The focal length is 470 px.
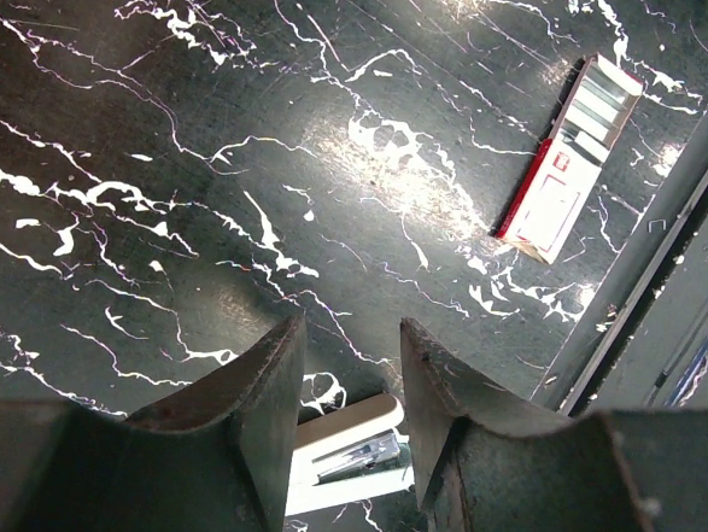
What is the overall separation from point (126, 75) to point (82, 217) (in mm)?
79

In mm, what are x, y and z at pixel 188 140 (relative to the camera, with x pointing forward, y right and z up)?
(256, -90, 68)

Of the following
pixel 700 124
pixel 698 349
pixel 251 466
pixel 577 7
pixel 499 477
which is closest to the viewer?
pixel 499 477

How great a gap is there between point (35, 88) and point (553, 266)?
316mm

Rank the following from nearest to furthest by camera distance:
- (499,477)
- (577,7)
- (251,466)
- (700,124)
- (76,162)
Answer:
(499,477)
(251,466)
(76,162)
(577,7)
(700,124)

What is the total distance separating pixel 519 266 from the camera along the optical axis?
305 millimetres

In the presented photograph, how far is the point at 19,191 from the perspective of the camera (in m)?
0.245

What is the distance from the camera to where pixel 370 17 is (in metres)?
0.261

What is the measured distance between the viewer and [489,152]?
287 millimetres

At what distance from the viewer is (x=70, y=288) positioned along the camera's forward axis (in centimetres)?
25.8

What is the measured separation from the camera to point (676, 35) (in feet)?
0.971

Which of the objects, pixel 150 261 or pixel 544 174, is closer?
pixel 150 261

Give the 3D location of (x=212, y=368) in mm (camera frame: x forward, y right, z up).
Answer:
(281, -84, -61)

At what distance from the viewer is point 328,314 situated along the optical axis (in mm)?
288

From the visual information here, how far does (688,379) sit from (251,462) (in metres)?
0.380

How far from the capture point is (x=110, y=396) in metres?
0.273

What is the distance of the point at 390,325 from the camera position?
0.296 meters

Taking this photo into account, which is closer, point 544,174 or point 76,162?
point 76,162

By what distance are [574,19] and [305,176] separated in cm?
18.9

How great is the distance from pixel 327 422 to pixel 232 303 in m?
0.093

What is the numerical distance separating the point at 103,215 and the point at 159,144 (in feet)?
0.162

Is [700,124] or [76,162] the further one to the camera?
[700,124]

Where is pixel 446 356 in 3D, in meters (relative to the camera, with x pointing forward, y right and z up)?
(0.108, 0.021, -0.021)
